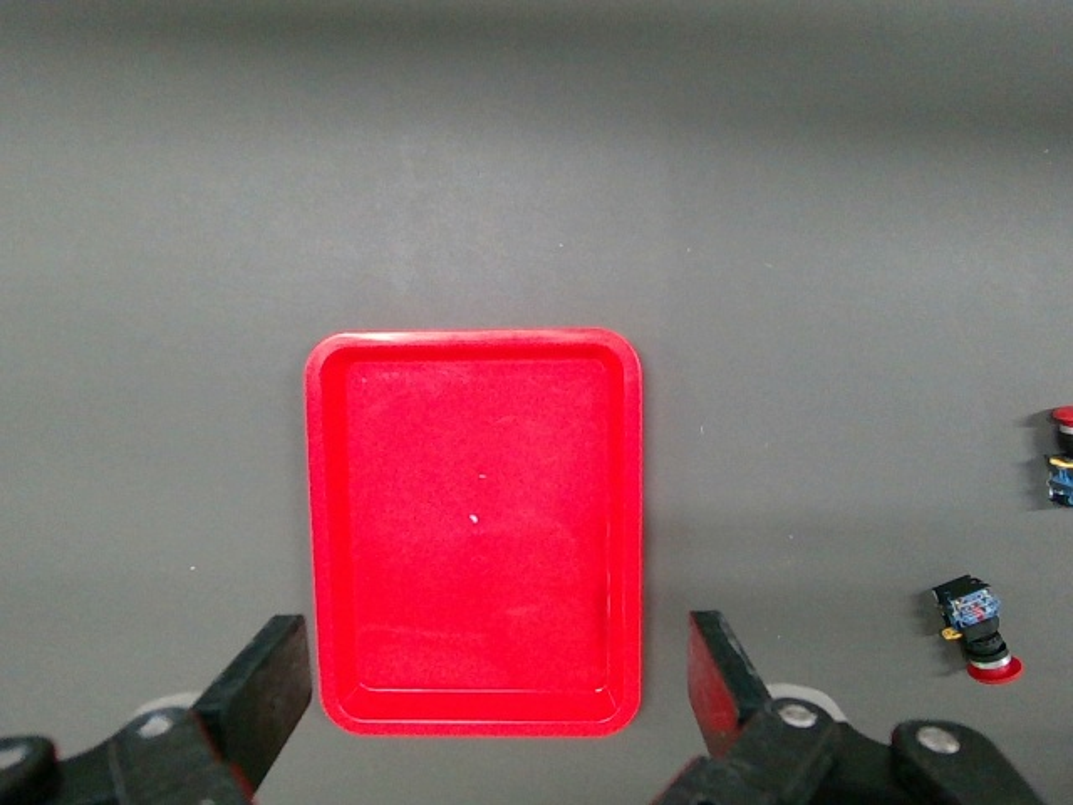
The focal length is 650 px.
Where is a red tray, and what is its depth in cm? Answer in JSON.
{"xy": [475, 457], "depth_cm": 54.0}
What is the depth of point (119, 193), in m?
0.531
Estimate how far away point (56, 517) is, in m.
0.558
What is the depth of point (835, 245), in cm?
51.6
